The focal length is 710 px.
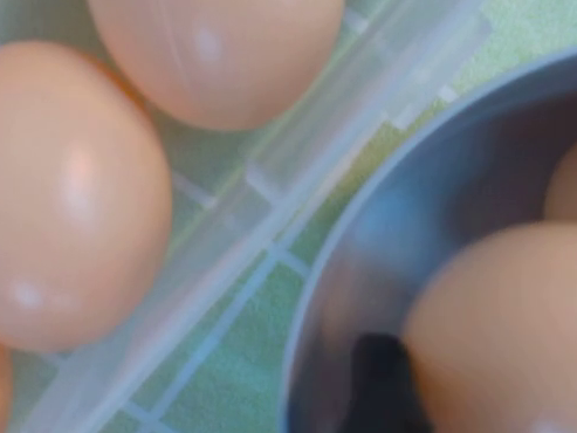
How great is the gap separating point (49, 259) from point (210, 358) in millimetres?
59

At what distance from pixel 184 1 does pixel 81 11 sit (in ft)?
0.160

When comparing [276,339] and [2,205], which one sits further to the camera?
[276,339]

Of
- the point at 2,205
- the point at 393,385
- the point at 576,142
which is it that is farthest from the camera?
the point at 576,142

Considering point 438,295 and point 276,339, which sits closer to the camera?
point 438,295

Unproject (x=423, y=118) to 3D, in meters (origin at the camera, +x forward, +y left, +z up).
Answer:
(0.160, -0.030, 0.022)

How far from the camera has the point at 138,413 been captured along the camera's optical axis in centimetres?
16.6

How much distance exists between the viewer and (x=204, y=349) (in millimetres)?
164

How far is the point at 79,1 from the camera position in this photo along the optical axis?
6.04 inches

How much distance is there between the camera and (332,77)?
157 mm

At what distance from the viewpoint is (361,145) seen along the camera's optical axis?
16.0 centimetres

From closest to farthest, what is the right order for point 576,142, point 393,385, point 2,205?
point 393,385 < point 2,205 < point 576,142

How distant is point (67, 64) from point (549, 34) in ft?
0.331

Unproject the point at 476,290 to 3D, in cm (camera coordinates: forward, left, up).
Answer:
(10.8, -2.9, -1.1)

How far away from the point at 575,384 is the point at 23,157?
9.1cm

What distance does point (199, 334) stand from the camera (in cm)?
16.4

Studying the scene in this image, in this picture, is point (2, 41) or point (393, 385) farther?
point (2, 41)

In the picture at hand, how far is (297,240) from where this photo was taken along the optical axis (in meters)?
0.163

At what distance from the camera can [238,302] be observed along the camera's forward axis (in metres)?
0.163

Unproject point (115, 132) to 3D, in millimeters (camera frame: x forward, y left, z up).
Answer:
(123, 30, 14)

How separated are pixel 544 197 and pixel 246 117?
0.067 m

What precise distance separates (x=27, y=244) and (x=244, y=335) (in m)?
0.062

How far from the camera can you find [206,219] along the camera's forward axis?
160 mm
